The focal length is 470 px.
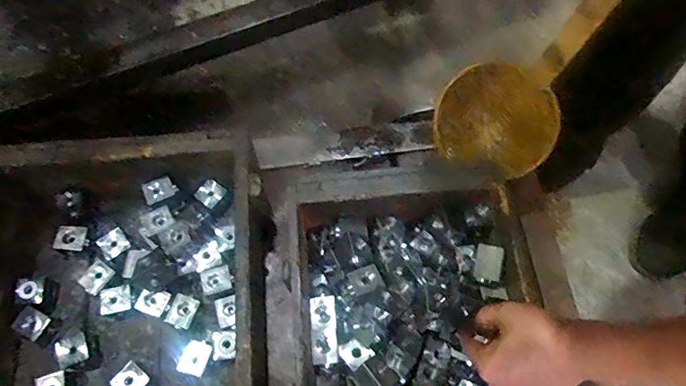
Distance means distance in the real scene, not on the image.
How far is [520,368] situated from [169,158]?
0.42 meters

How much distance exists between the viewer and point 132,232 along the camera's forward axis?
60.7 cm

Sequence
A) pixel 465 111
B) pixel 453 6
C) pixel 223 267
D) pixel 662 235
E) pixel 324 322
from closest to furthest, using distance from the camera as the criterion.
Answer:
1. pixel 324 322
2. pixel 223 267
3. pixel 465 111
4. pixel 662 235
5. pixel 453 6

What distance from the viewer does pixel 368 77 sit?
925 mm

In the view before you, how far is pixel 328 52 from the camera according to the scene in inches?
35.08

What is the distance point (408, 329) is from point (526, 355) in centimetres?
13.3

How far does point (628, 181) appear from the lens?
0.82 meters

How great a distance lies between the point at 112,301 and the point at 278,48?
0.54m

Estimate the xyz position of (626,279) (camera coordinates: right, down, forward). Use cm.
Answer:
(45.9, 14.0, 76.1)

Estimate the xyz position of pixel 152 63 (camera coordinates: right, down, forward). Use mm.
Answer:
(-323, -221, 798)

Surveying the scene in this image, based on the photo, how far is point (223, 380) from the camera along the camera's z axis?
0.55 metres

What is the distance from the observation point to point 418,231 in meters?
0.54

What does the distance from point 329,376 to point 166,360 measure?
0.20 metres

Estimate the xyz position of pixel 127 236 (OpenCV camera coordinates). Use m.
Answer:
(-0.273, 0.055, 0.595)

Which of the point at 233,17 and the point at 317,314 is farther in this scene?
the point at 233,17

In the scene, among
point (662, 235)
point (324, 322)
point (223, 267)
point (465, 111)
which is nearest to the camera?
point (324, 322)

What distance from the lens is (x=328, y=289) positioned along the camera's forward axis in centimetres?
52.8

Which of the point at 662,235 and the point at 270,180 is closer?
the point at 270,180

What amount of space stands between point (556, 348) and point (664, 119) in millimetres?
664

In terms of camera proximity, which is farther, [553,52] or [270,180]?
[270,180]

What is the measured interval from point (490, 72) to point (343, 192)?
240 mm

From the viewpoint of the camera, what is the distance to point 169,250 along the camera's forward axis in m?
0.55

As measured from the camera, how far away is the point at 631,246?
0.78m
